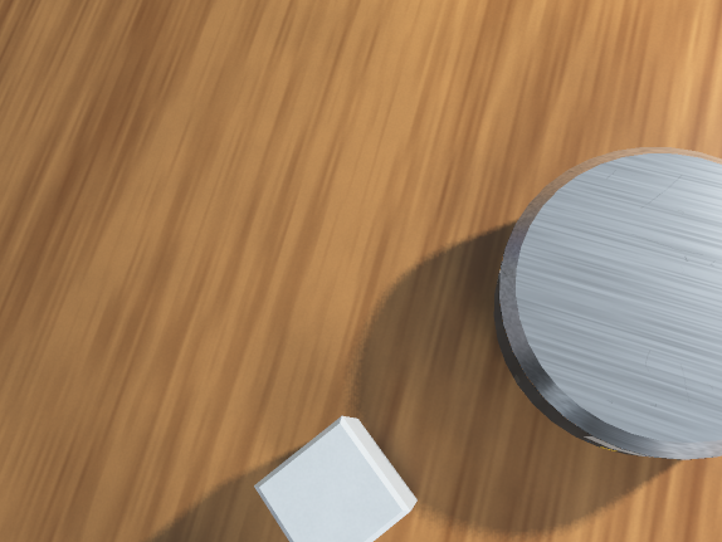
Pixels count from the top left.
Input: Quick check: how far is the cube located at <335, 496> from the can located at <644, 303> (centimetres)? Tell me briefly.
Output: Best guess: 10 cm.
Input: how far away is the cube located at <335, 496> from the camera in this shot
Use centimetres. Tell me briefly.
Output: Maybe 16 cm.
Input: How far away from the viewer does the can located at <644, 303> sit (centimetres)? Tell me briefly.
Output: Its depth is about 15 cm.
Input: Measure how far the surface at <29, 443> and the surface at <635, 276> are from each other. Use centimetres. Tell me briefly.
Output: ~20 cm
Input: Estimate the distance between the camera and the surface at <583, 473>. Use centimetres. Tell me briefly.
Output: Looks like 18 cm.
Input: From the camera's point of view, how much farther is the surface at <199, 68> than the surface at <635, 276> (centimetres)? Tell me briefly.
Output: It's 8 cm farther away.
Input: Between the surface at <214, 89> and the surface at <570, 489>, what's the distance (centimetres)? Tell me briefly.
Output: About 19 cm, straight-line.
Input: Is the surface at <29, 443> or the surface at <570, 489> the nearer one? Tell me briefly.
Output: The nearer one is the surface at <570, 489>.
